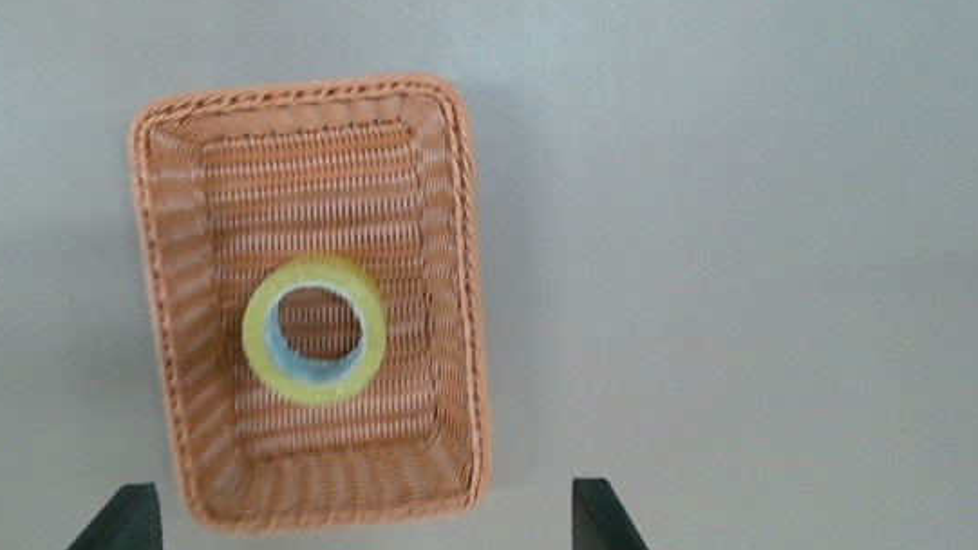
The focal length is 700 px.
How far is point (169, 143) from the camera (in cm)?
52.9
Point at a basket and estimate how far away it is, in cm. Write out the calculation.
Position in the image: (253, 180)
Edge pixels: (295, 86), (333, 524)
Size in the image = sqrt((333 - 295)^2 + (524 - 86)^2) = 440 px
Actual size: about 34.0 cm
Distance = focal length * actual size / size in the image = 700 * 34.0 / 440 = 54.1 cm
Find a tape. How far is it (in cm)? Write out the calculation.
Position in the image: (293, 375)
Edge pixels: (314, 257), (314, 404)
Size in the image = 404 - 257 = 147 px
Actual size: about 11.7 cm
Distance = focal length * actual size / size in the image = 700 * 11.7 / 147 = 55.7 cm
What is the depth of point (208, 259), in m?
0.570
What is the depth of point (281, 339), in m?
0.577
